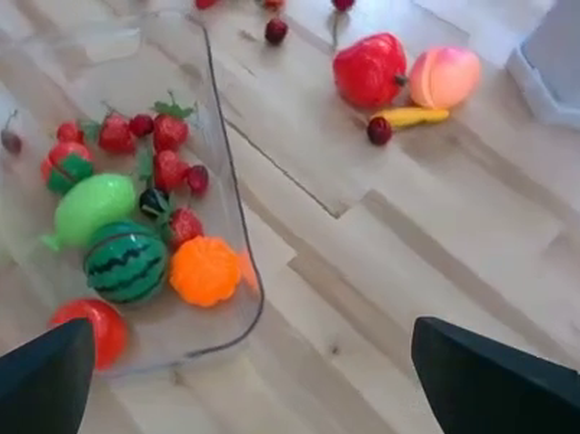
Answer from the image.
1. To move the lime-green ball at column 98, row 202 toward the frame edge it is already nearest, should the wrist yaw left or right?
Right
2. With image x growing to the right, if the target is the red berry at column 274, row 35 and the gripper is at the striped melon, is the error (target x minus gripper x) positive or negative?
Positive
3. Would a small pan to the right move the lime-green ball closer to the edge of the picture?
Yes
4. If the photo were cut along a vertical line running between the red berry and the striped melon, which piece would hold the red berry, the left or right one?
Right
